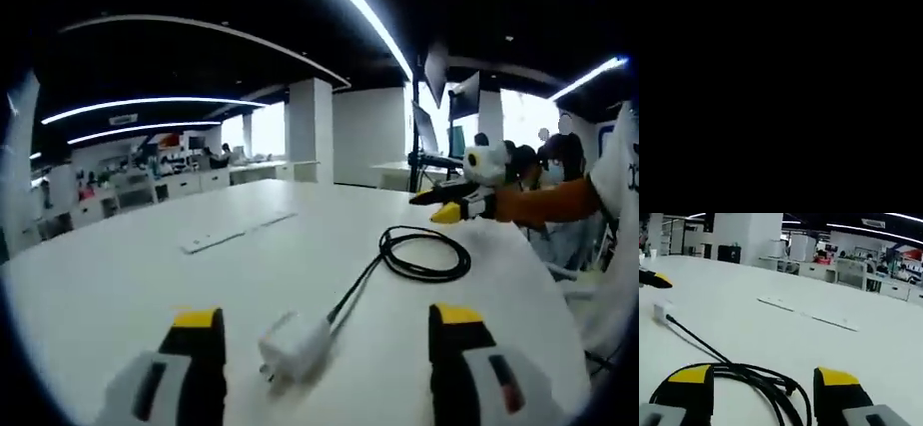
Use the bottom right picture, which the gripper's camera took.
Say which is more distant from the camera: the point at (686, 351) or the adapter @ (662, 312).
the adapter @ (662, 312)
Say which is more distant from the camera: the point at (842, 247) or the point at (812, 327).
the point at (842, 247)
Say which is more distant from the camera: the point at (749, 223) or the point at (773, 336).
the point at (749, 223)
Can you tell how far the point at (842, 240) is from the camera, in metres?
roughly 5.23 meters
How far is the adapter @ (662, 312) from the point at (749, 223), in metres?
roughly 2.98 meters
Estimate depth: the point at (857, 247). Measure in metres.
roughly 5.11 meters
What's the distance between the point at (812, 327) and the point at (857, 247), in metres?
roughly 5.87 meters
